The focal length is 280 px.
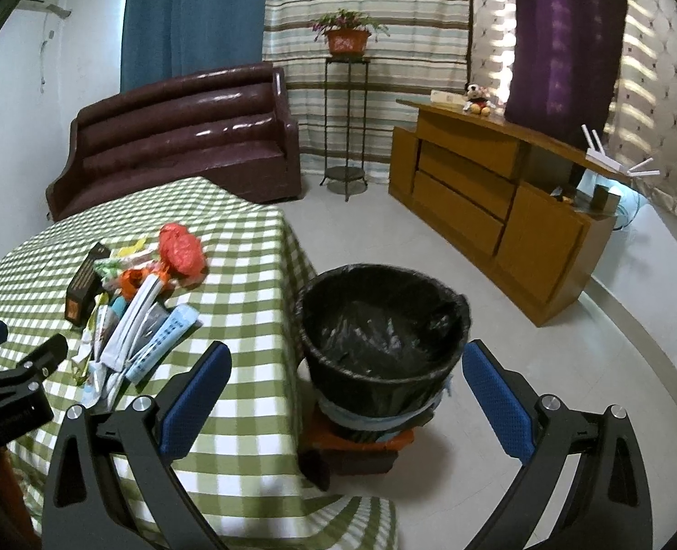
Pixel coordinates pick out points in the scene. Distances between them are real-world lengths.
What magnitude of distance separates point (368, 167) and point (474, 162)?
41.83 inches

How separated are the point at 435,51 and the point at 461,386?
2.00 m

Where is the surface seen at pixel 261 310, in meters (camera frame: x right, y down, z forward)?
(-0.068, 0.032, 0.242)

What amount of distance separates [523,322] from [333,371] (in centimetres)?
101.9

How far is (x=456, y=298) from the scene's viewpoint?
1.198ft

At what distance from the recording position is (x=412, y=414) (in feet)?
1.10

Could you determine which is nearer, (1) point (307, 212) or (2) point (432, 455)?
(2) point (432, 455)

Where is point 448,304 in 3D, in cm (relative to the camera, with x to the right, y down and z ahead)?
(15.3, 4.1, 37.0)

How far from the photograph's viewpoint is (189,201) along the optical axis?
1.586 ft

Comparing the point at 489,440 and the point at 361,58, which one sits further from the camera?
the point at 361,58

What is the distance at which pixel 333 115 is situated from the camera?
5.920 ft

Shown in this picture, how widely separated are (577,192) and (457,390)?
38.64 inches

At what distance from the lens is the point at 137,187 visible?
51.60 inches

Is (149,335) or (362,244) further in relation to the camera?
(362,244)

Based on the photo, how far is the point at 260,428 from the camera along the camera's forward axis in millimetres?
158

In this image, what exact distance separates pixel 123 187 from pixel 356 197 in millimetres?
1553

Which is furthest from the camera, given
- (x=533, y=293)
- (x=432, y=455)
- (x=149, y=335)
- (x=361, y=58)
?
(x=361, y=58)

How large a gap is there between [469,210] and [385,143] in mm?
978

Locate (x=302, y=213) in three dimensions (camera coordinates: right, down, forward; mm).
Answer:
(-223, -373, 1675)

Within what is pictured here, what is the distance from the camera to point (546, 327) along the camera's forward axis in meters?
0.92

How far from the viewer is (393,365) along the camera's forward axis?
40.1cm

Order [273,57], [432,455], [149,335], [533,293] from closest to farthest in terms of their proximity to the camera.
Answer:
[149,335]
[432,455]
[533,293]
[273,57]

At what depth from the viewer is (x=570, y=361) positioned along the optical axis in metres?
0.78
